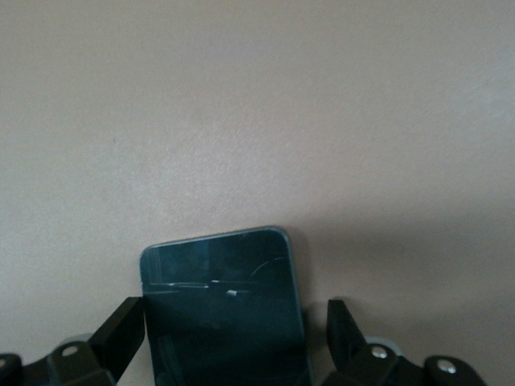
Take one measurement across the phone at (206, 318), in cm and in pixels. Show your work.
Actual size ≈ 7.2 cm
Opposite edges: (147, 328), (298, 304)
Size in the image = sqrt((298 - 147)^2 + (328 - 304)^2) = 153 px
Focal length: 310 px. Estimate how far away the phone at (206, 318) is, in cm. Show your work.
Depth = focal length * actual size / size in the image = 310 * 7.2 / 153 = 14.6 cm
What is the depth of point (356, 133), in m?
0.15
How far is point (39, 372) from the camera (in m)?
0.10
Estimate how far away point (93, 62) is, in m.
0.17
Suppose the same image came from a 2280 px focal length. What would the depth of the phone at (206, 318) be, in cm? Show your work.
Depth = focal length * actual size / size in the image = 2280 * 7.2 / 153 = 107.3 cm
